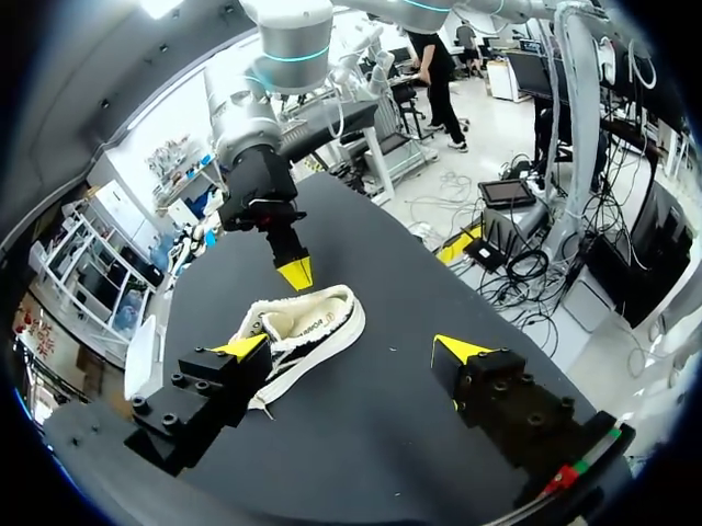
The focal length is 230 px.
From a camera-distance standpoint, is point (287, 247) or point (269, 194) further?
point (287, 247)

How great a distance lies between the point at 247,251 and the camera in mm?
571

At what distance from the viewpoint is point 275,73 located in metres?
0.232

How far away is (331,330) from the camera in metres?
0.279

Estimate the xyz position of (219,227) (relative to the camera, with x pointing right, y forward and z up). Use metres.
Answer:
(-0.816, 1.248, 0.187)

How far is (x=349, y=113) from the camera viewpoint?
1.207 metres

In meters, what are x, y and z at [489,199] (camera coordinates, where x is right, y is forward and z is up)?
(0.620, 0.900, 0.263)

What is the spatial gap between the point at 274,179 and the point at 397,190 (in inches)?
67.02

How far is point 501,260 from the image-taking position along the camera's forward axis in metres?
0.957

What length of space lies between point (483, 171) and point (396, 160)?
73.6 cm

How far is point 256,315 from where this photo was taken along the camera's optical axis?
0.278m

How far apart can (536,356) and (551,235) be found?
0.958m

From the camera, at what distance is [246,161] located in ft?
0.805

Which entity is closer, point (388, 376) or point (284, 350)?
point (284, 350)

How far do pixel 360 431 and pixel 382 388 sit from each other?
6.2 cm

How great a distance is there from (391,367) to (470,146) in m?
2.335

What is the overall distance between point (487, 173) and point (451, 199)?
47.1 cm

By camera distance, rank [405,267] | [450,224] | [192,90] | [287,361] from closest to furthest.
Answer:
[287,361] → [405,267] → [450,224] → [192,90]

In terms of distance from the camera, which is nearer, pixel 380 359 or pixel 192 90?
pixel 380 359

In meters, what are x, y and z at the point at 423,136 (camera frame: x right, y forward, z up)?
(0.781, 2.230, 1.342)

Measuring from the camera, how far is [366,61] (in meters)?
1.440

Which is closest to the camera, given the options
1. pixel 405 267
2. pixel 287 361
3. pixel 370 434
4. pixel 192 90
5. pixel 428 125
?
pixel 370 434

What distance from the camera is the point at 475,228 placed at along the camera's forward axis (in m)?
1.189
